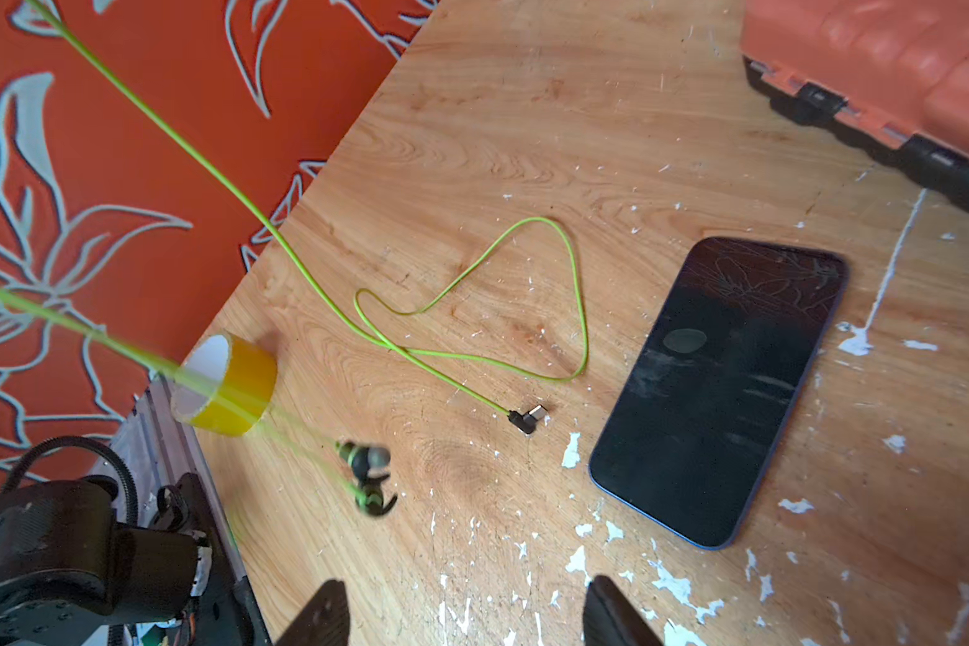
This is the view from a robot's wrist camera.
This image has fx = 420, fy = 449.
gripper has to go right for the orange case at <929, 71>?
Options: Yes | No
Yes
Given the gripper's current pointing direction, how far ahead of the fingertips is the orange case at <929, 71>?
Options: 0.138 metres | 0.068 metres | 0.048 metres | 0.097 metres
0.138 metres
